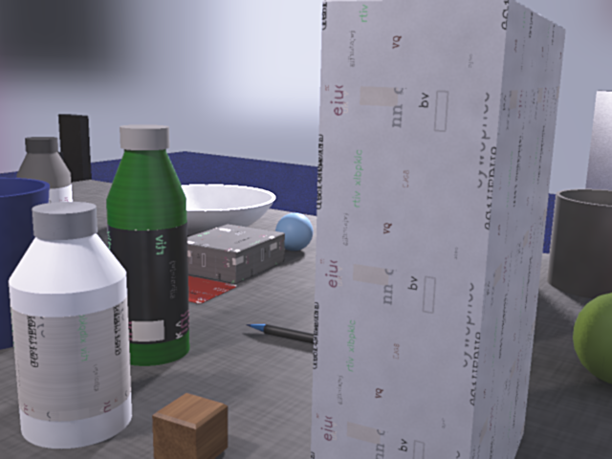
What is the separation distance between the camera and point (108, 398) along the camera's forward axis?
347mm

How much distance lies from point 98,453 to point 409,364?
0.620ft

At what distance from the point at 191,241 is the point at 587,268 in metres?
0.352

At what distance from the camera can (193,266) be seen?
62.3 cm

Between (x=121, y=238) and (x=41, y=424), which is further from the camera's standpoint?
(x=121, y=238)

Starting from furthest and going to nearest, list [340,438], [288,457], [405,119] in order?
[288,457], [340,438], [405,119]

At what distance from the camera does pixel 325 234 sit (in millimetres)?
230

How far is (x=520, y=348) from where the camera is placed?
30.7 centimetres

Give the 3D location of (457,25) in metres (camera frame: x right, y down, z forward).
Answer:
(0.044, -0.059, 0.197)

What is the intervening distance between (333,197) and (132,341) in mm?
253

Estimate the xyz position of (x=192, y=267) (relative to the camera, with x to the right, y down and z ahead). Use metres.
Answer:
(-0.104, 0.035, 0.623)

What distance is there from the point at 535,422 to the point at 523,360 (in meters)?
0.072

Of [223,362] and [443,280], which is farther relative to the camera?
[223,362]

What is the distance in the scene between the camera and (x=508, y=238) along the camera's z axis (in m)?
0.238

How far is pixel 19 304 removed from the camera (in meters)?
0.329

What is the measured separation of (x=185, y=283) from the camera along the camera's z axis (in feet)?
1.458

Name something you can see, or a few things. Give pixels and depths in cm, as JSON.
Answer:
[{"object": "ball", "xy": [295, 231], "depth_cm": 69.5}, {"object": "bottle", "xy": [151, 245], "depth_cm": 41.9}, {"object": "box", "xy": [234, 252], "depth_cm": 59.7}, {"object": "mug", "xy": [603, 242], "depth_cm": 57.0}]

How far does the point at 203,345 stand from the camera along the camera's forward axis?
47.0cm
